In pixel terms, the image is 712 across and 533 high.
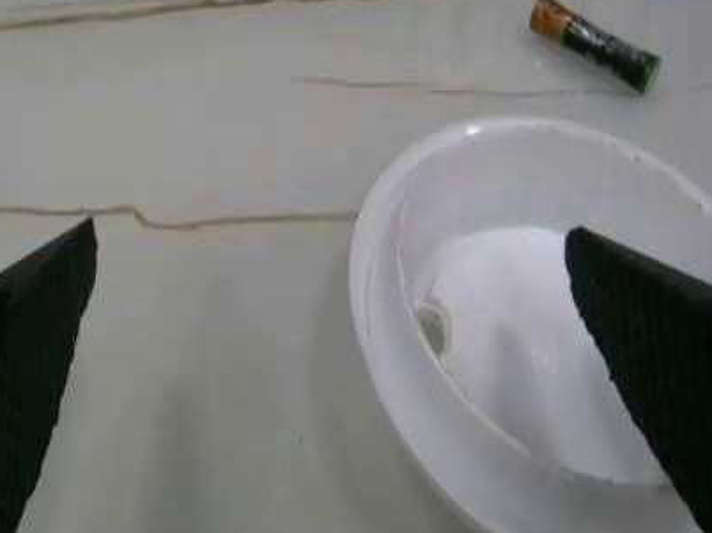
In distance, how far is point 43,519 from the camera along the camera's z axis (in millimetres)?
120

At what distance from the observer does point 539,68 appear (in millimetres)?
208

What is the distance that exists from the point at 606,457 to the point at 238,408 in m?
0.083

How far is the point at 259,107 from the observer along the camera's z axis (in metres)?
0.193

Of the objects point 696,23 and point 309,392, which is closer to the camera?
point 309,392

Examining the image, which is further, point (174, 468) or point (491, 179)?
point (491, 179)

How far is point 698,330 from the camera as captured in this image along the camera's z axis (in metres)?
0.095

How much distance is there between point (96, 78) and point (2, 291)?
137 millimetres

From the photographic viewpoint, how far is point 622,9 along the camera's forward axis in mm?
228

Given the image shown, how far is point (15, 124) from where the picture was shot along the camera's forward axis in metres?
0.186

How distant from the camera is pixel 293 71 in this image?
204mm

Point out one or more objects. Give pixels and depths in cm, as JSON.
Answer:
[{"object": "small white lid", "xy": [562, 349], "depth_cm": 14.9}]

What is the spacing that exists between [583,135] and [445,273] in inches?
1.88

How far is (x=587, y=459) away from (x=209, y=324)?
0.092 meters

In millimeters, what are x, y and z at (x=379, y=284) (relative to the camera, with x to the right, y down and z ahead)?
(5, 3, 138)

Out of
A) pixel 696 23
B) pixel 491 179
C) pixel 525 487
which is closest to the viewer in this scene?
pixel 525 487

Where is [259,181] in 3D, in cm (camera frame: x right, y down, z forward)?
(-3.0, -2.0, 17.5)

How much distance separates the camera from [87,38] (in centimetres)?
21.3
